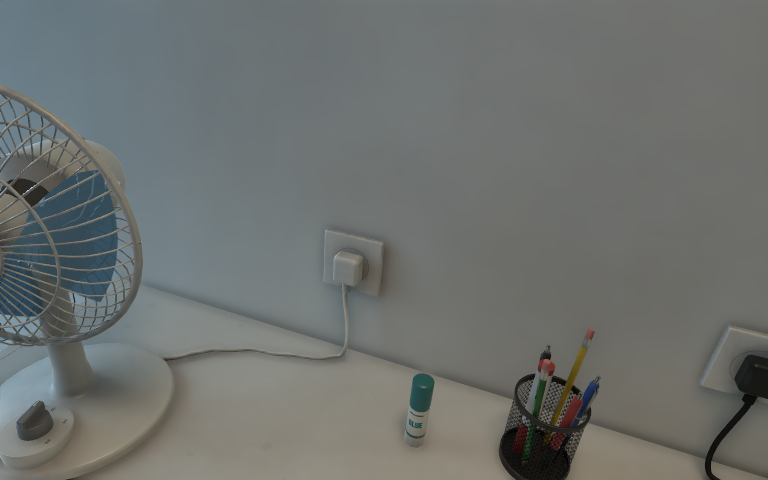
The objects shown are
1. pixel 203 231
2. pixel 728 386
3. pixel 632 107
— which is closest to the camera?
pixel 632 107

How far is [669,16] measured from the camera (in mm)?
435

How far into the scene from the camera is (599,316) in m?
0.575

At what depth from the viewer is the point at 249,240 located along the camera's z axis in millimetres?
712

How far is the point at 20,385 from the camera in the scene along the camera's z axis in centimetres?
58.4

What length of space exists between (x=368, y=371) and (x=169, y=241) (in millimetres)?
376

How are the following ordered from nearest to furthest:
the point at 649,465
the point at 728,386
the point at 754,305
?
the point at 754,305 → the point at 728,386 → the point at 649,465

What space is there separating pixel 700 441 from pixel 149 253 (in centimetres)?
83.1

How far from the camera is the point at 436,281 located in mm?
631

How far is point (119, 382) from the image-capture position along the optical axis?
591 millimetres

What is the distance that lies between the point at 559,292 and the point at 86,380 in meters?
0.565

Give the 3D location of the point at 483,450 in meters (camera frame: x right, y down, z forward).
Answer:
(0.120, 0.254, 0.585)

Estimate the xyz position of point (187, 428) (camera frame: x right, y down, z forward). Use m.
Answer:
(-0.234, 0.225, 0.578)

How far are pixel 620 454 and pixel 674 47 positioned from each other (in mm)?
467

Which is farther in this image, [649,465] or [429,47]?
[649,465]

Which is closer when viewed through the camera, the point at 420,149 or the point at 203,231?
the point at 420,149

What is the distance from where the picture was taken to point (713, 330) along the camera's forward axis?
1.758 ft

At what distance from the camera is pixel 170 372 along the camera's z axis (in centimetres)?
63.7

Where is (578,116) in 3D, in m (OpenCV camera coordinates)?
(0.198, -0.126, 0.493)

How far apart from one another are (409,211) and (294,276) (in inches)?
8.44

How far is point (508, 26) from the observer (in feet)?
1.580

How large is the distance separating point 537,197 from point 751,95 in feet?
0.683
